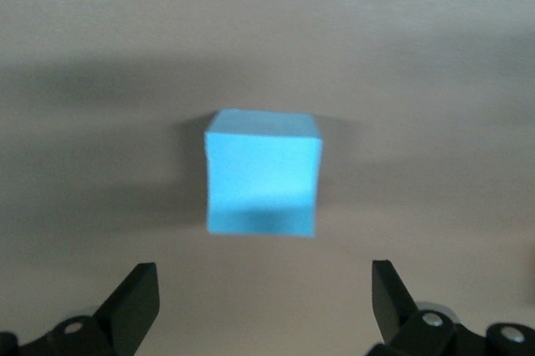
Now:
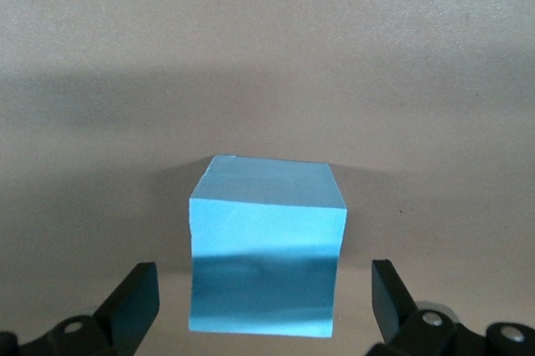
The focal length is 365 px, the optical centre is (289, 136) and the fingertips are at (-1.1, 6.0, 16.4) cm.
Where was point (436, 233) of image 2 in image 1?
[399, 169]
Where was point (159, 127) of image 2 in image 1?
[176, 88]
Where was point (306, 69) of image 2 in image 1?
[291, 39]
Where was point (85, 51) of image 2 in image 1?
[117, 29]
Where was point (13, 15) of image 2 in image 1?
[60, 1]
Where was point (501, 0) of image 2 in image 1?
out of view
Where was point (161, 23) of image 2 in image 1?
[177, 5]
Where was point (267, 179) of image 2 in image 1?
[263, 122]
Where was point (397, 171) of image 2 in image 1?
[366, 121]
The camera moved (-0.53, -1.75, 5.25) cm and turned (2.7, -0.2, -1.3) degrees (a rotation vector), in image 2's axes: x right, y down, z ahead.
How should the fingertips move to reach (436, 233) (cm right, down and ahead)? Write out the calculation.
Match in image 1: (399, 169)
Lens distortion: small
With the camera's turn undone = (399, 169) rotated by (-2.7, 0.2, 1.3) degrees = (400, 189)
Disparity in y = 189 − 233 = -44 px
Pixels from centre = 189 − 136 = 53 px
Depth = (focal length × move down − pixels from centre × move ahead) ÷ disparity = (365 × (-1.75) − 53 × 5.25) ÷ (-44) = (-638.75 − 278.25) ÷ (-44) = -917 ÷ (-44) = 20.8 cm
Right of the camera = (x − centre x) × depth ÷ focal length = (436 − 289) × 20.8 ÷ 365 = 8.4 cm
Down from the camera = (y − centre y) × depth ÷ focal length = (233 − 136) × 20.8 ÷ 365 = 5.5 cm
Offset = (right, down, depth) − fingertips = (8.4, 5.5, 20.8) − (-1.1, 6.0, 16.4) = (9.5, -0.5, 4.4) cm
Between the fingers? no
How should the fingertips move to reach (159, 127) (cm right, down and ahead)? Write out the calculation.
Match in image 1: (176, 88)
Lens distortion: small
With the camera's turn undone = (176, 88) rotated by (-2.7, 0.2, 1.3) degrees = (179, 103)
Disparity in y = 103 − 127 = -24 px
Pixels from centre = 103 − 136 = -33 px
Depth = (focal length × move down − pixels from centre × move ahead) ÷ disparity = (365 × (-1.75) − (-33) × 5.25) ÷ (-24) = (-638.75 − (-173.25)) ÷ (-24) = -465.5 ÷ (-24) = 19.4 cm
Right of the camera = (x − centre x) × depth ÷ focal length = (159 − 289) × 19.4 ÷ 365 = -6.9 cm
Down from the camera = (y − centre y) × depth ÷ focal length = (127 − 136) × 19.4 ÷ 365 = -0.5 cm
Offset = (right, down, depth) − fingertips = (-6.9, -0.5, 19.4) − (-1.1, 6.0, 16.4) = (-5.8, -6.5, 3.0) cm
Between the fingers? no
